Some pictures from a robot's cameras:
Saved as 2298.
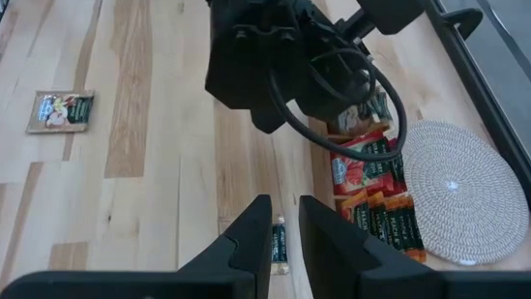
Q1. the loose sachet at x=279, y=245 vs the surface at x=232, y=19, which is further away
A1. The loose sachet at x=279, y=245.

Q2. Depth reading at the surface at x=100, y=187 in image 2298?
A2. 360 mm.

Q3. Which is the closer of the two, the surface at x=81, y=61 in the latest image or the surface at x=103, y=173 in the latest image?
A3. The surface at x=103, y=173 in the latest image.

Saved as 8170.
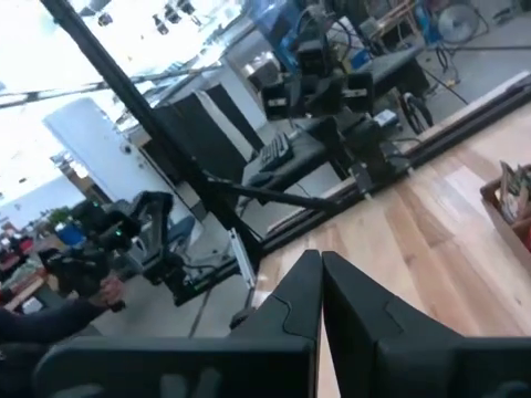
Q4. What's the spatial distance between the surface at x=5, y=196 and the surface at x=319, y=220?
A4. 4809 mm.

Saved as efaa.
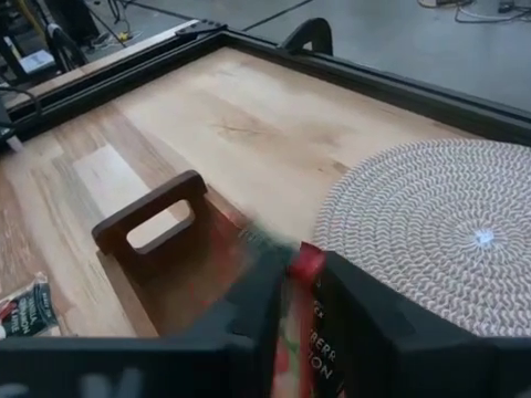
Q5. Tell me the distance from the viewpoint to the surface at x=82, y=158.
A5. 379 mm.

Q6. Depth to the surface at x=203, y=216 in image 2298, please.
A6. 359 mm.

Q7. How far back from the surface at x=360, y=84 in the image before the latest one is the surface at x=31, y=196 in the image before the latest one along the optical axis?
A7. 3984 mm.

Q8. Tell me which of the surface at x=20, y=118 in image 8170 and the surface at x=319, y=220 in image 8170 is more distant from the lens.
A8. The surface at x=20, y=118 in image 8170.

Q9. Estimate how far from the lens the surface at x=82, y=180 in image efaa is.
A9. 349 mm.

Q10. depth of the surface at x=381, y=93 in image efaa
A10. 348 mm.

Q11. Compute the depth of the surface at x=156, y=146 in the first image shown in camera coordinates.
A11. 395 mm.

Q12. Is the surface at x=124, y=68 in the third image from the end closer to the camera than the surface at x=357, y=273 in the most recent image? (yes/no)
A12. No.

